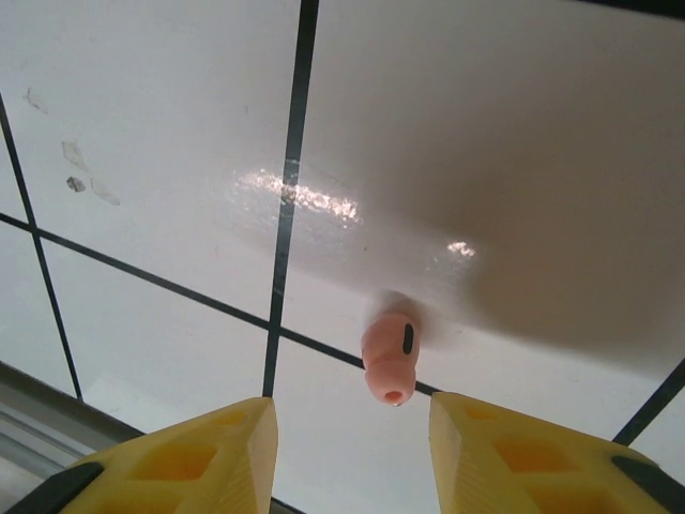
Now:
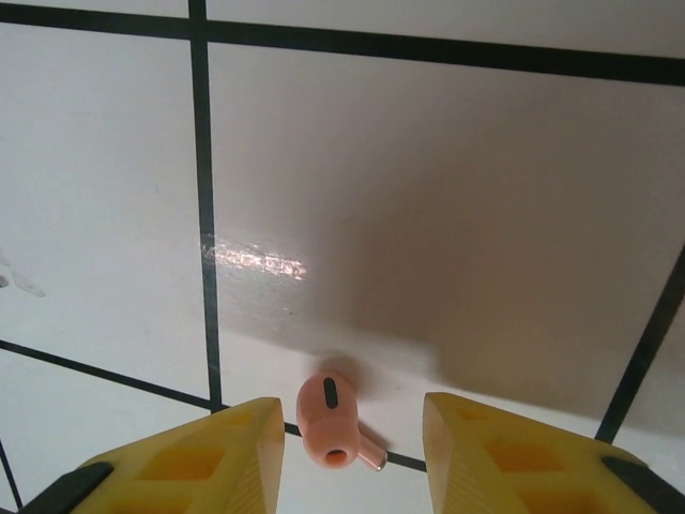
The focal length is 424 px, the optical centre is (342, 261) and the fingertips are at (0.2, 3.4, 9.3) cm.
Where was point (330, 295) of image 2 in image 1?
[407, 235]
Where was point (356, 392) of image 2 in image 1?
[420, 332]
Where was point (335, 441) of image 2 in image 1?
[393, 383]
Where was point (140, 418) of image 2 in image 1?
[198, 329]
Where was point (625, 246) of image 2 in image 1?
out of view
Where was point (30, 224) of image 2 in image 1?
[112, 131]
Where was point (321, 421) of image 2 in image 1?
[382, 362]
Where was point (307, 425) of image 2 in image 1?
[369, 363]
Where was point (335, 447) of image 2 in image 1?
[393, 388]
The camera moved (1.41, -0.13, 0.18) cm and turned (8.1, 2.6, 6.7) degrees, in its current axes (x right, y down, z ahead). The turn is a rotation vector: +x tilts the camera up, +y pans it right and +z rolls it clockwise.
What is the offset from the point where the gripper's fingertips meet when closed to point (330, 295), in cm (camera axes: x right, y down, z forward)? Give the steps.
Match in image 1: (407, 235)
Lens distortion: small
Without the rotation = (407, 235) rotated by (-8.1, -2.6, -6.7) degrees = (387, 289)
Disparity in x = 387 - 330 = 57 px
Pixels from centre = 387 - 342 = 45 px
Depth = (focal length · move right - pixels from centre · move ahead) / disparity = (424 · 1.41 - 45 · 0.18) / 57 = (597.84 - 8.1) / 57 = 589.74 / 57 = 10.3 cm
Right of the camera = (x - centre x) · depth / focal length = (330 - 342) · 10.3 / 424 = -0.3 cm
Down from the camera = (y - centre y) · depth / focal length = (295 - 261) · 10.3 / 424 = 0.8 cm
From the fingertips = (right, down, depth) - fingertips = (-0.3, 0.8, 10.3) - (0.2, 3.4, 9.3) = (-0.5, -2.6, 1.0) cm
Is that point where the fingertips would close? no
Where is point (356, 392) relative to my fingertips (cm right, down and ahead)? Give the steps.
Match in image 1: (420, 332)
Lens distortion: small
Without the rotation = (420, 332) rotated by (-8.1, -2.6, -6.7) degrees = (414, 386)
Disparity in x = 414 - 356 = 58 px
Pixels from centre = 414 - 342 = 72 px
Depth = (focal length · move right - pixels from centre · move ahead) / disparity = (424 · 1.41 - 72 · 0.18) / 58 = (597.84 - 12.96) / 58 = 584.88 / 58 = 10.1 cm
Right of the camera = (x - centre x) · depth / focal length = (356 - 342) · 10.1 / 424 = 0.3 cm
Down from the camera = (y - centre y) · depth / focal length = (392 - 261) · 10.1 / 424 = 3.1 cm
From the fingertips = (right, down, depth) - fingertips = (0.3, 3.1, 10.1) - (0.2, 3.4, 9.3) = (0.1, -0.3, 0.8) cm
Is that point where the fingertips would close? maybe
